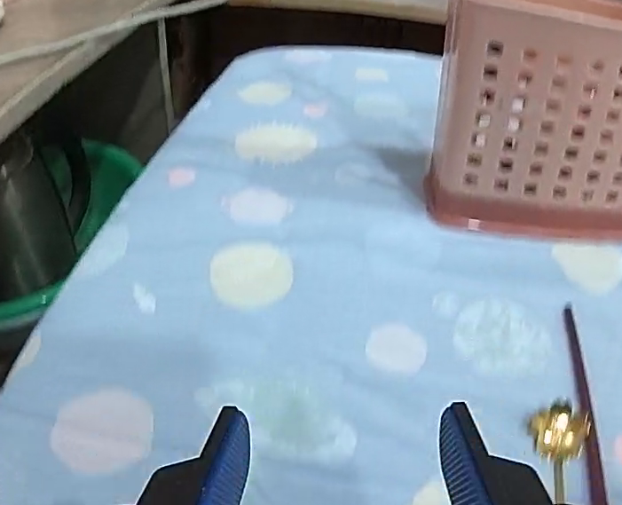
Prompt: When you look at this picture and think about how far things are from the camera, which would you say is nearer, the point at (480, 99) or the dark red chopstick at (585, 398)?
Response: dark red chopstick at (585, 398)

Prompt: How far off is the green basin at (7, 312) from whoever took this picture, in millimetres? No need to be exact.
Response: 477

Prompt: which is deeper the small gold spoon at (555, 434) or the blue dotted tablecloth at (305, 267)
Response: blue dotted tablecloth

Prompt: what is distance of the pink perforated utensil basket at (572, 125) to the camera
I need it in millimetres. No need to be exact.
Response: 274

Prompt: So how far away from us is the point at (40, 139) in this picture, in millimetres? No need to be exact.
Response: 579

